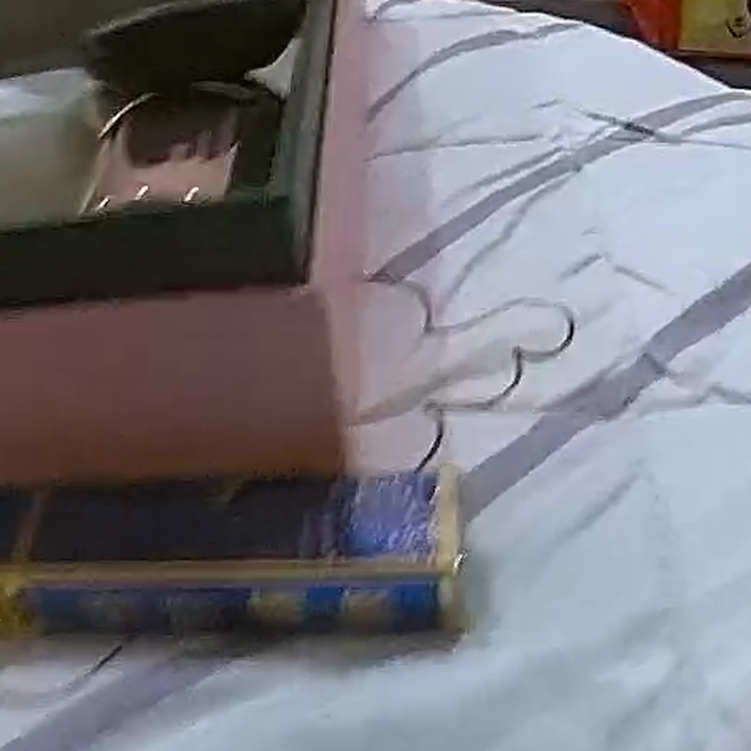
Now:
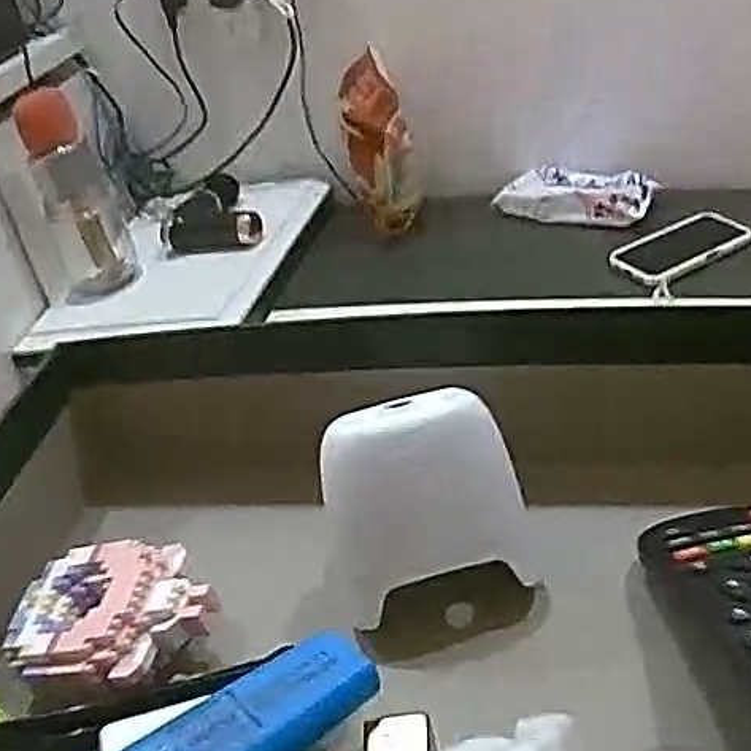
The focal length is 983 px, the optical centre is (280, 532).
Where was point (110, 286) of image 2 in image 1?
out of view
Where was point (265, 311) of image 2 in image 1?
out of view
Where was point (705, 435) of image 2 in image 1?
out of view
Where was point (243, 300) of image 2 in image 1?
out of view
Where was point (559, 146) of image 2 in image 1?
out of view
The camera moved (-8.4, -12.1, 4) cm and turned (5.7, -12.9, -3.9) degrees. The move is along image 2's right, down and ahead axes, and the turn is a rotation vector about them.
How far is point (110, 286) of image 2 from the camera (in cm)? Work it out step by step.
In image 1: out of view, so can't triangulate
Depth ≈ 115.5 cm
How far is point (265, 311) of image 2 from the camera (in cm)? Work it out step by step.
In image 1: out of view, so can't triangulate
Depth ≈ 108.6 cm
